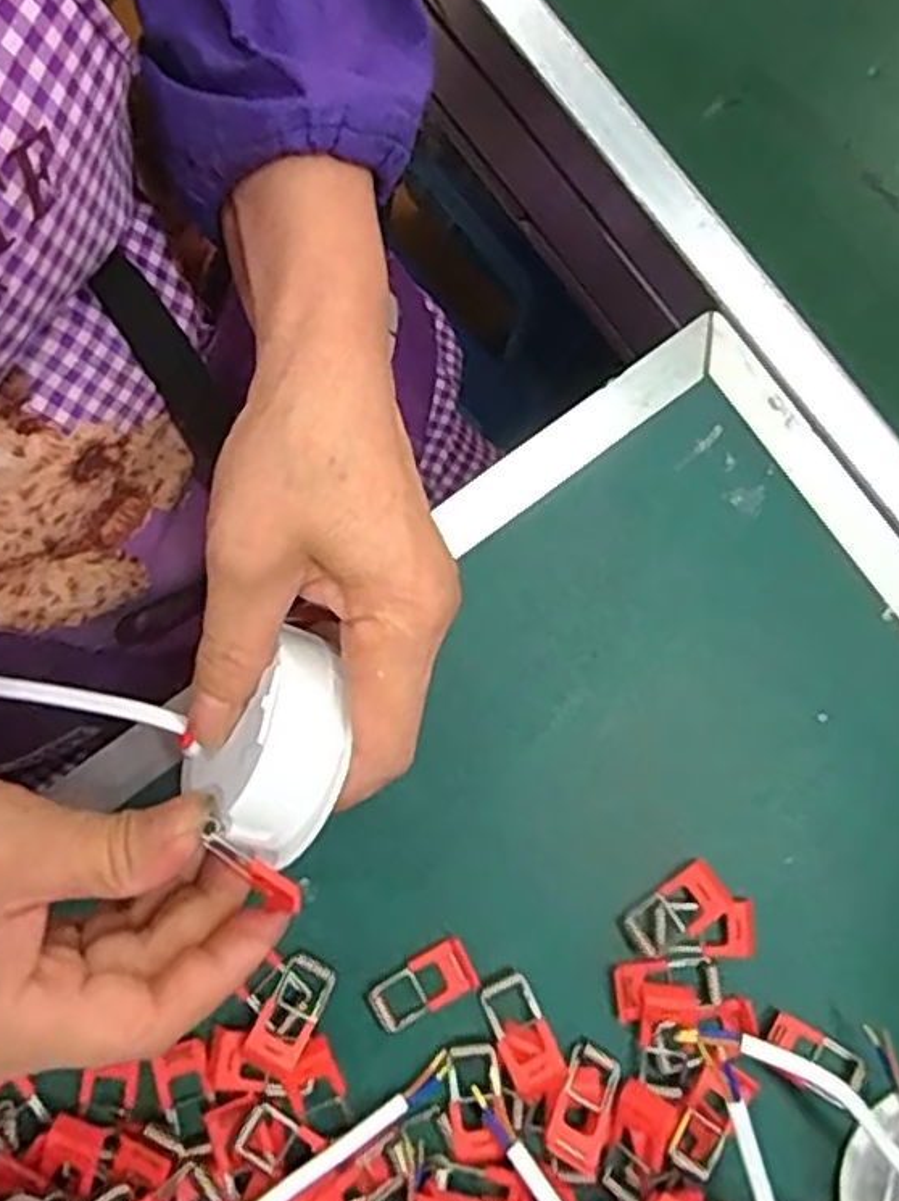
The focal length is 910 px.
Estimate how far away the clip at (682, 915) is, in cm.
31.6
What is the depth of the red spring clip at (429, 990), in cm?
31.2
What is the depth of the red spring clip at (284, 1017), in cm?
30.5
